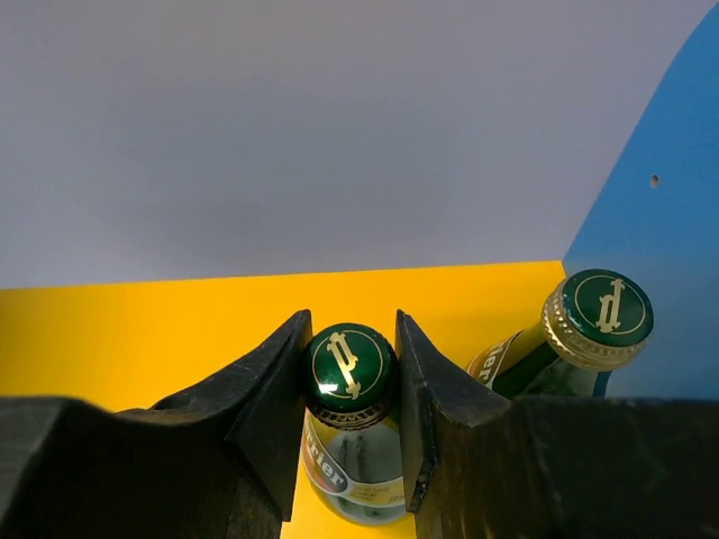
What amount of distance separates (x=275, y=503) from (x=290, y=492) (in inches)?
0.65

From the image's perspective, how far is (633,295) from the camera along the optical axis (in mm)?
126

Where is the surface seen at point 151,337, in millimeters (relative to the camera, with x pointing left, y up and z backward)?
(165, -53, -332)

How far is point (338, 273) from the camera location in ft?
1.179

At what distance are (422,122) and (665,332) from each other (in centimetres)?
17.2

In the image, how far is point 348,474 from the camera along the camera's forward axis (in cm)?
15.0

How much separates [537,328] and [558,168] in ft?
0.531

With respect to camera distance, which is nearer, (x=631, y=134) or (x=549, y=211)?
(x=631, y=134)

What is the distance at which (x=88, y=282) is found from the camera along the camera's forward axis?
0.367 m

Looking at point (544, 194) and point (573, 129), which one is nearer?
point (573, 129)

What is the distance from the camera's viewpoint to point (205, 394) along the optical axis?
0.255 feet

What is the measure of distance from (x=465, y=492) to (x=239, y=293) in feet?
1.062

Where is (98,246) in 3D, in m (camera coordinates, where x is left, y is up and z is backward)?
(0.206, 0.016, -0.333)

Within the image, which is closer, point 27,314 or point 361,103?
point 361,103

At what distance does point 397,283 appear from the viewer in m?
0.351

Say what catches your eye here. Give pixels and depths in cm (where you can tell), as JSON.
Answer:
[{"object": "plain grey wall", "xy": [337, 135], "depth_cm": 25.7}, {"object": "green glass bottle", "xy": [354, 466]}]

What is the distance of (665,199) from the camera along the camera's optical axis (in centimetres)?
22.4

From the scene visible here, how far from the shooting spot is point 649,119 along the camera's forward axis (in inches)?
9.24
